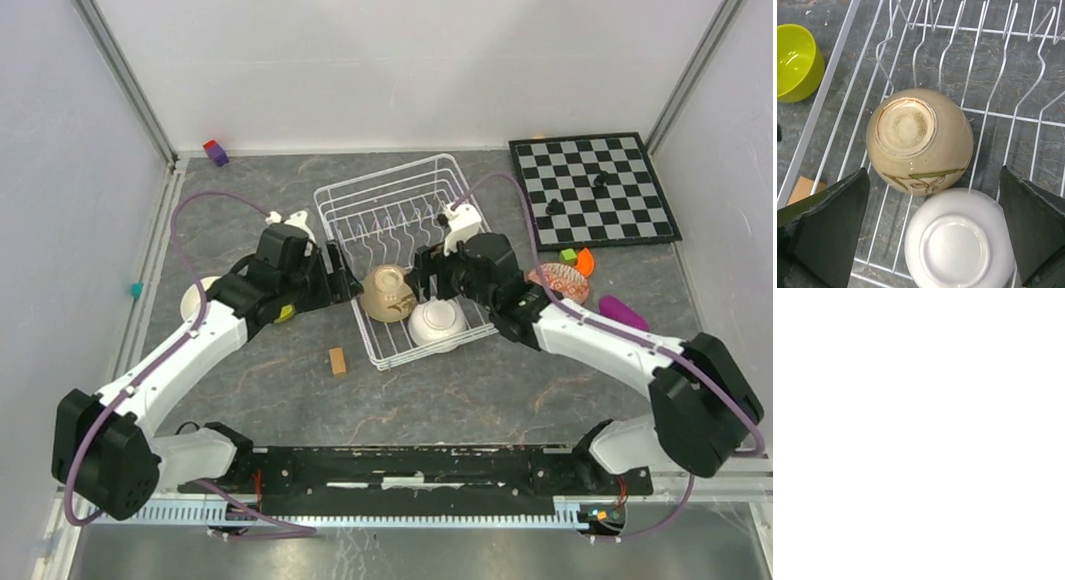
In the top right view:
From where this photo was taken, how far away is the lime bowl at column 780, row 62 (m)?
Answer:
0.402 meters.
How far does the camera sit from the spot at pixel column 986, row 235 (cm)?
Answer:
21.2 centimeters.
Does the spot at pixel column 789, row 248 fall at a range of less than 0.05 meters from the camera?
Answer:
No.
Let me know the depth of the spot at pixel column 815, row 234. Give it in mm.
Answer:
85 millimeters.
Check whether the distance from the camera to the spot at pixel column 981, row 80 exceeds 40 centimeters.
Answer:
No.
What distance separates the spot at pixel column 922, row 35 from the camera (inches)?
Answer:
14.7 inches.
